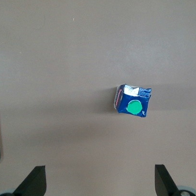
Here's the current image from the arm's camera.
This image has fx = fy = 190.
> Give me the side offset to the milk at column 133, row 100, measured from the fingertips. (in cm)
6.1 centimetres right
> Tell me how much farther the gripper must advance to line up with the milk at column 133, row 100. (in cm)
around 26.3 centimetres
